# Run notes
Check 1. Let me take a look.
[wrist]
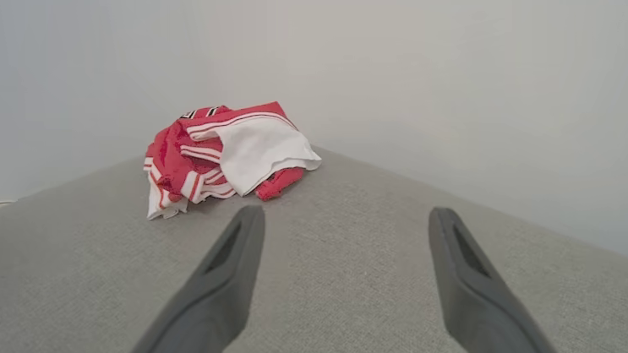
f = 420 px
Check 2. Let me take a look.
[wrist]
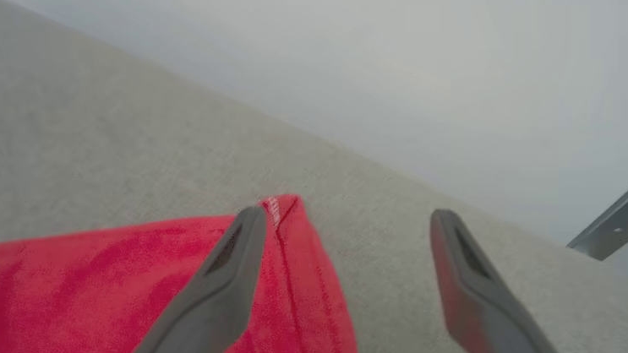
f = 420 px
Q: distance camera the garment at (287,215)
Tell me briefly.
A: The scene depth at the garment at (287,215) is 28.8 cm.
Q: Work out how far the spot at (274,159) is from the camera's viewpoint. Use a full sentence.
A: The distance between the lens and the spot at (274,159) is 32.8 cm.
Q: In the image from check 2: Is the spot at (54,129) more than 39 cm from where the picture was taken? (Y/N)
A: N.
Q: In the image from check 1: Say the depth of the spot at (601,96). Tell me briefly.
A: The spot at (601,96) is at a depth of 46.9 cm.
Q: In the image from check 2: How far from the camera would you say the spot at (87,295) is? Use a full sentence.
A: The photo places the spot at (87,295) at a depth of 24.1 cm.
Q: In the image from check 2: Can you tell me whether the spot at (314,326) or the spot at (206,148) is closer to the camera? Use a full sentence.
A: Of the spot at (206,148) and the spot at (314,326), the one nearer the lens is the spot at (314,326).
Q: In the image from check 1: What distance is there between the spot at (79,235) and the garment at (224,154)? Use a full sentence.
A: The spot at (79,235) and the garment at (224,154) are 16.0 cm apart.
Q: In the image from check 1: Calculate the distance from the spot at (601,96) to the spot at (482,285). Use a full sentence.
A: As the crow flies, the spot at (601,96) to the spot at (482,285) is 50.8 cm.
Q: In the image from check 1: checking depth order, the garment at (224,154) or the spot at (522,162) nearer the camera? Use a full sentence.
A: In the comparison between the garment at (224,154) and the spot at (522,162), the closer to the camera is the garment at (224,154).
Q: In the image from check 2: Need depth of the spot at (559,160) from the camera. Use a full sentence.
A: The range from the camera to the spot at (559,160) is 44.3 cm.
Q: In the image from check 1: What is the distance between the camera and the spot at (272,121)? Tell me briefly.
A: The scene depth at the spot at (272,121) is 50.1 cm.
